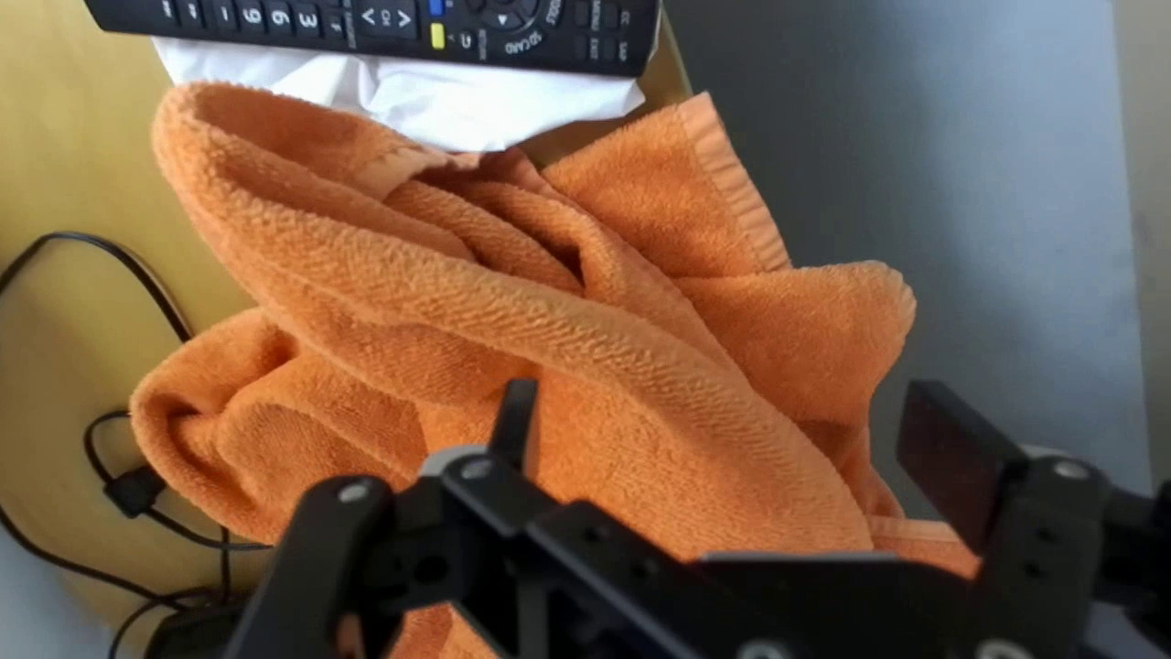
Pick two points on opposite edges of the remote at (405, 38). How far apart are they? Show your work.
Real size: about 17.7 cm
Edge pixels: (188, 38), (655, 38)
Size in the image = 655 - 188 = 467 px
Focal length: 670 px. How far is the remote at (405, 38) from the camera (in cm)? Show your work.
Distance = focal length * real size / size in the image = 670 * 17.7 / 467 = 25.4 cm
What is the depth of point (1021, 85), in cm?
45.2
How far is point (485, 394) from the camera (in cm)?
22.7
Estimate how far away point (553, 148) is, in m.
0.267
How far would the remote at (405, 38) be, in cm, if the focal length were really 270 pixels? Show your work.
Distance = focal length * real size / size in the image = 270 * 17.7 / 467 = 10.2 cm
